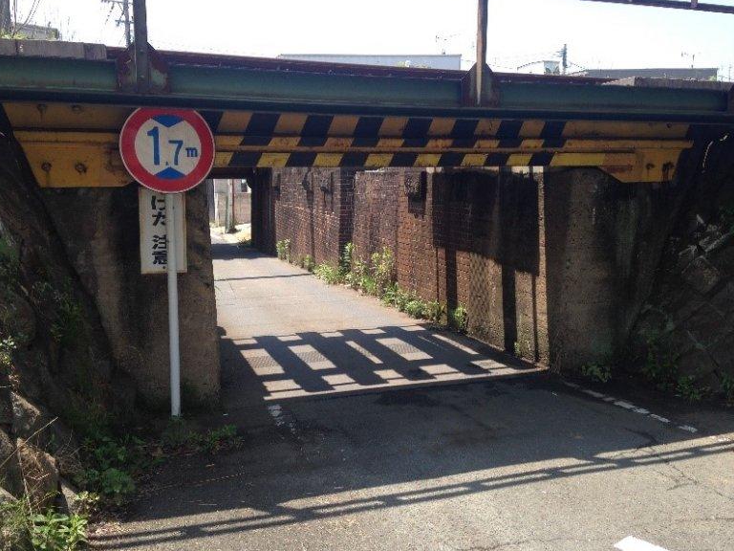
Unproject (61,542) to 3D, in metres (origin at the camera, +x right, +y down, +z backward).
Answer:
(-1.78, 1.56, -4.01)

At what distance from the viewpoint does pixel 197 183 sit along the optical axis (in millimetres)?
6128

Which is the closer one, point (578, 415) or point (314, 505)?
point (314, 505)

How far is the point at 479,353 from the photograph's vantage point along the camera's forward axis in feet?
32.3

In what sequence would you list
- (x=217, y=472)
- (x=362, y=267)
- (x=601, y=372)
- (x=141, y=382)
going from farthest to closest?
(x=362, y=267) > (x=601, y=372) > (x=141, y=382) > (x=217, y=472)

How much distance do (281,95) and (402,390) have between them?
3804mm

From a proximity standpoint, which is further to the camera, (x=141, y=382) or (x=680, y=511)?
(x=141, y=382)

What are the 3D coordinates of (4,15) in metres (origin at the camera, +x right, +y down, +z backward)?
(-4.00, -2.86, -7.53)

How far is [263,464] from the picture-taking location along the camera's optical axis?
228 inches

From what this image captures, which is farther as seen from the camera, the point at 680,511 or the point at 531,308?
the point at 531,308

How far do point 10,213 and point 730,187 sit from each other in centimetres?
778

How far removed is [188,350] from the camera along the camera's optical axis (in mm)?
7004

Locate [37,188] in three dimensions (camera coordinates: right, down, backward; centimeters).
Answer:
(-307, -81, -637)

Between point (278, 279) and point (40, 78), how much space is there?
1306 centimetres

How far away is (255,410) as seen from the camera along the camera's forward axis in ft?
23.9

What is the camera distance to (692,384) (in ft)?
24.8

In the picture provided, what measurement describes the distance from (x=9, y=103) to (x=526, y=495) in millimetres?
5240

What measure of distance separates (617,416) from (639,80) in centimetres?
354

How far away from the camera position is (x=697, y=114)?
7.24 m

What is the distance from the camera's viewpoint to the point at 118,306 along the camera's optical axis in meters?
6.74

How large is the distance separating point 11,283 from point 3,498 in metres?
1.87

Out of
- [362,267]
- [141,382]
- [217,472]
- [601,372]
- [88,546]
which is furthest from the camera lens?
[362,267]

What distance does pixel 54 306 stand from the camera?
5.82 metres
